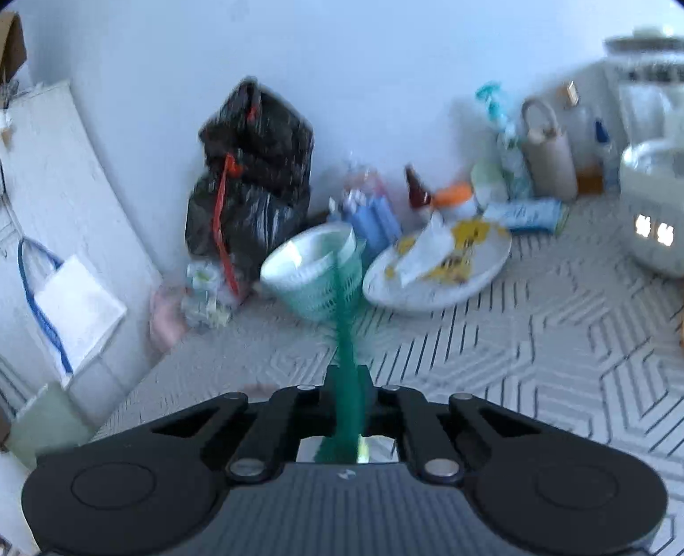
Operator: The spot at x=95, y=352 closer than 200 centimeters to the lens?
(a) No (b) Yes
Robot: b
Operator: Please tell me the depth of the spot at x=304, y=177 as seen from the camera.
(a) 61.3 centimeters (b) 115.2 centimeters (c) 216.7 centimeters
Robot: a
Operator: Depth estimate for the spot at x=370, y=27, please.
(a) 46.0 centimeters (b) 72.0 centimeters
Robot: a
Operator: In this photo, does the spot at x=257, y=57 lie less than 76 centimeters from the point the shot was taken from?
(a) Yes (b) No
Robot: a
